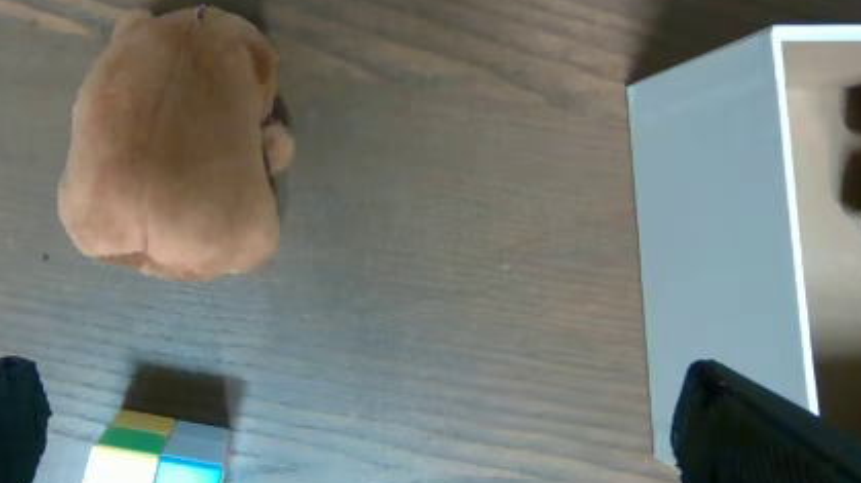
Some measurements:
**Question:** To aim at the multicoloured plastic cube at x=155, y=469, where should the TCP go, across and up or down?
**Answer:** Left: 75 mm, then down: 146 mm

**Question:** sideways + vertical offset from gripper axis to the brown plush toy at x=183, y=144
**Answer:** Left: 58 mm, then down: 26 mm

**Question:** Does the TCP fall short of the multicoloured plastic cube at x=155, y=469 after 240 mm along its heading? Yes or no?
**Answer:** No

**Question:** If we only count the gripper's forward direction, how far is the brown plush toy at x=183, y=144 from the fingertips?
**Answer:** 141 mm

